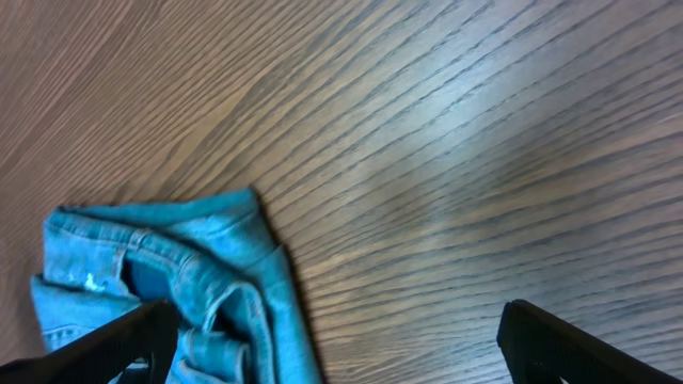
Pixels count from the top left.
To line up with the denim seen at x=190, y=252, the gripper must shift left.
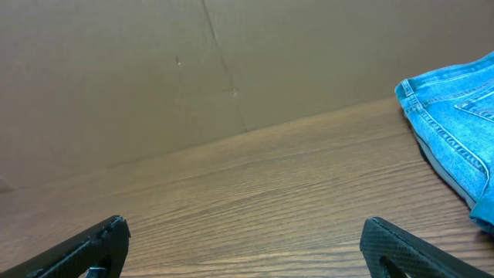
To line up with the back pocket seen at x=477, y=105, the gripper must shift right.
